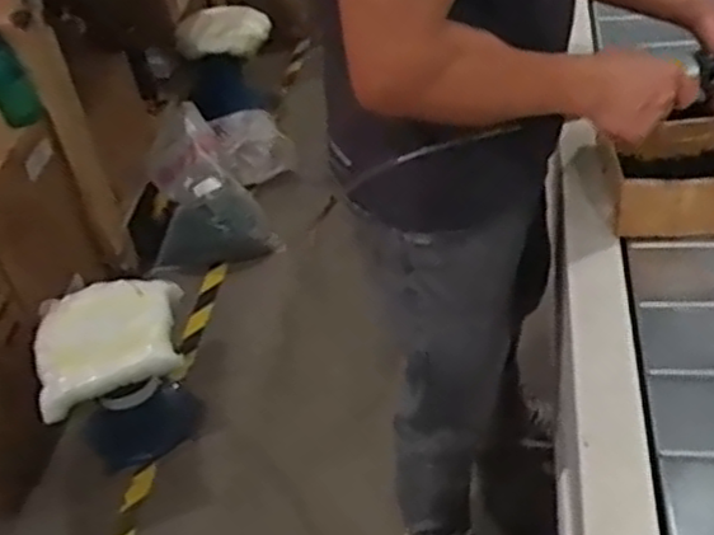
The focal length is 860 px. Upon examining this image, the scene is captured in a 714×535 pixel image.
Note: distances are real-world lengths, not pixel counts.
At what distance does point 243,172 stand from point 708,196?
191.2 cm

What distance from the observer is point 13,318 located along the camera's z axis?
1.80 metres

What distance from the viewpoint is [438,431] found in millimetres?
1197

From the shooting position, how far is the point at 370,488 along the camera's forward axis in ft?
5.99

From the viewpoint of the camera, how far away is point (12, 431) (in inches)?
65.76

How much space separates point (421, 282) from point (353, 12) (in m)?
0.39

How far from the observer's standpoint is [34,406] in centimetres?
164.7

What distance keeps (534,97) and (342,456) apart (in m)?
1.20

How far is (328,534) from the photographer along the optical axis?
184.8 centimetres

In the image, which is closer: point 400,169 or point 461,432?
point 400,169

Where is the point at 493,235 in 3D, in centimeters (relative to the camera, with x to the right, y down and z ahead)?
(16.6, -3.8, 104.0)

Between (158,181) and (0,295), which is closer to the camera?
(0,295)

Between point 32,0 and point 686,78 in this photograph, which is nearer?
point 686,78

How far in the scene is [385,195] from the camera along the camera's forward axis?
1.03 m

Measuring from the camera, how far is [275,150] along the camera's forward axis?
2.73 m

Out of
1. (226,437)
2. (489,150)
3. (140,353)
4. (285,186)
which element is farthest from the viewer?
(285,186)

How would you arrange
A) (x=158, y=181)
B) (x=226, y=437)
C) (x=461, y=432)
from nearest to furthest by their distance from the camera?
(x=461, y=432) < (x=226, y=437) < (x=158, y=181)

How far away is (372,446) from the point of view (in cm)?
185.1

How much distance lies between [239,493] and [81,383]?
19.44 inches

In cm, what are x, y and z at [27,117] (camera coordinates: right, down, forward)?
(-70.5, -32.0, 184.5)

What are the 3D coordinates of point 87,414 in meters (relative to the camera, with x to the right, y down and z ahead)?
(-0.639, 0.349, 2.034)

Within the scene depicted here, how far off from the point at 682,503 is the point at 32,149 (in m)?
1.63

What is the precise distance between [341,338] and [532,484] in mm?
505
